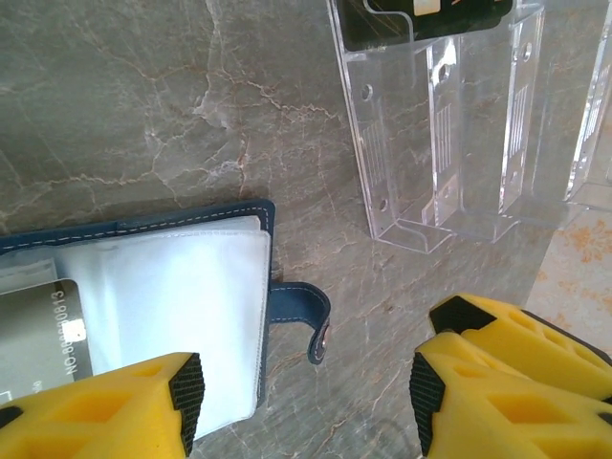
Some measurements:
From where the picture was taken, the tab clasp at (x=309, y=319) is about 17.8 centimeters away.
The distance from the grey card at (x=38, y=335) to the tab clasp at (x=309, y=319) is 10.8 centimeters.
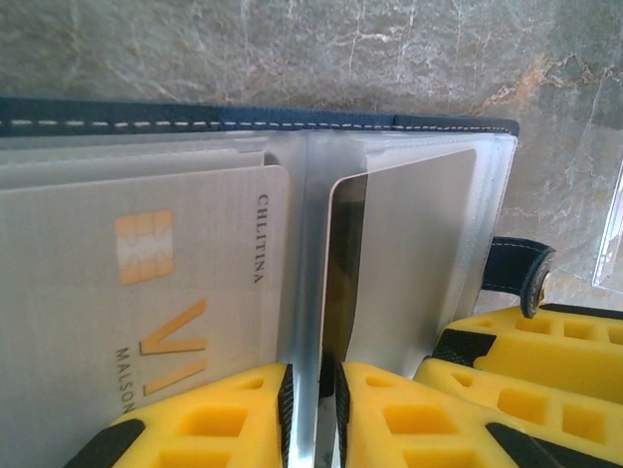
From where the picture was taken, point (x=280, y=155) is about 7.1 centimeters away.
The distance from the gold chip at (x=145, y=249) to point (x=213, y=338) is 2.2 centimeters.
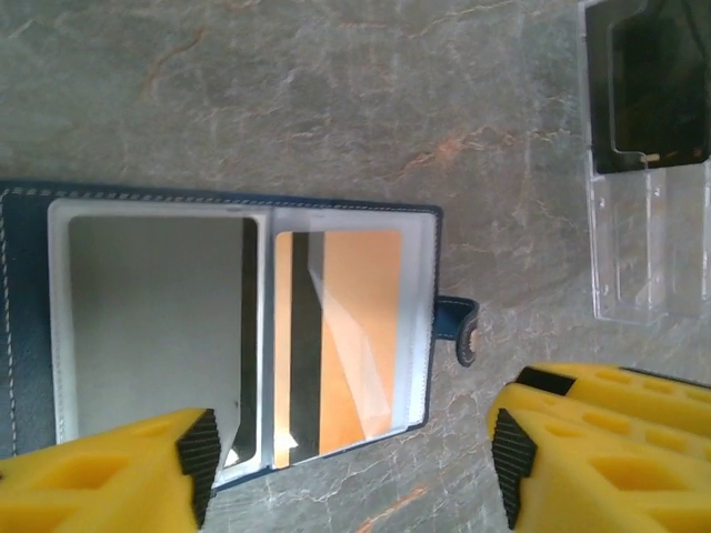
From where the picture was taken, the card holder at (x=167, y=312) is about 13.8 centimeters away.
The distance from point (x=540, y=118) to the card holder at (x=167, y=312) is 21.0 centimeters.
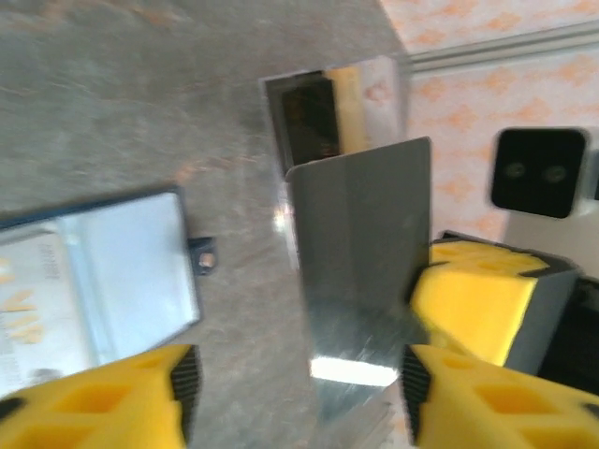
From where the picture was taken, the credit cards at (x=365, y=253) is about 10.9 centimeters away.
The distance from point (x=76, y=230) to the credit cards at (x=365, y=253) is 15.9 centimeters.
